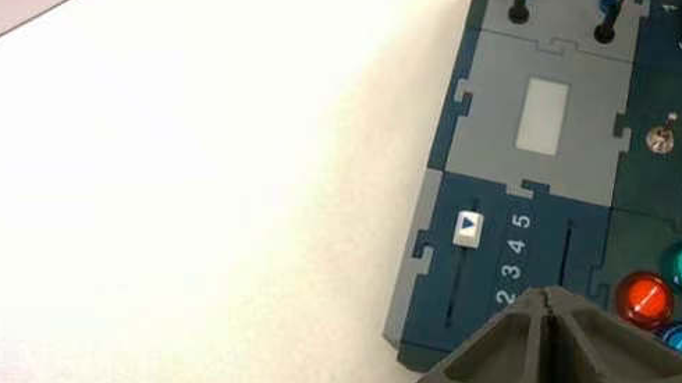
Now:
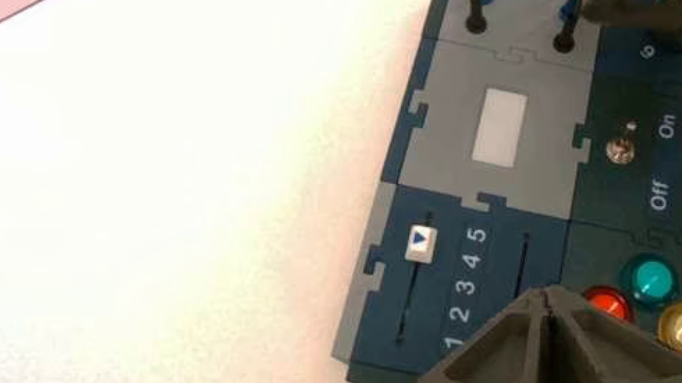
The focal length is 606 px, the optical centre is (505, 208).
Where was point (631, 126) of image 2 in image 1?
[672, 115]
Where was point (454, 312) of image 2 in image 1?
[500, 296]
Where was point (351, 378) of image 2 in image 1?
[401, 357]
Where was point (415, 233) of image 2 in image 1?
[463, 218]
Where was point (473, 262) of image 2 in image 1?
[519, 247]
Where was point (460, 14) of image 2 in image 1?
[502, 4]
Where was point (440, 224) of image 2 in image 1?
[486, 211]
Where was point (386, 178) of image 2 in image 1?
[432, 166]
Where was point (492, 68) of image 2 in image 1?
[534, 58]
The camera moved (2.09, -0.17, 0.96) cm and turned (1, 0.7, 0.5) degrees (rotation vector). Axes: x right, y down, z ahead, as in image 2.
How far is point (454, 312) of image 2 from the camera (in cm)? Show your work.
In image 1: (500, 296)
Lens distortion: small
With the camera's turn undone = (500, 296) rotated by (-1, -0.7, -0.5) degrees = (493, 307)
Disparity in x = 493 - 454 = 39 px
Pixels from centre = 493 - 505 = -12 px
Depth = (focal length * move right - pixels from centre * move ahead) / disparity = (606 * 2.09 - (-12) * 0.96) / 39 = (1266.54 - (-11.52)) / 39 = 1278.06 / 39 = 32.8 cm
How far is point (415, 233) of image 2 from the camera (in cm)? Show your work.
In image 1: (463, 218)
Lens distortion: small
With the camera's turn undone = (463, 218) rotated by (-1, -0.7, -0.5) degrees = (456, 229)
Disparity in x = 456 - 415 = 41 px
Pixels from centre = 456 - 505 = -49 px
Depth = (focal length * move right - pixels from centre * move ahead) / disparity = (606 * 2.09 - (-49) * 0.96) / 41 = (1266.54 - (-47.04)) / 41 = 1313.58 / 41 = 32.0 cm
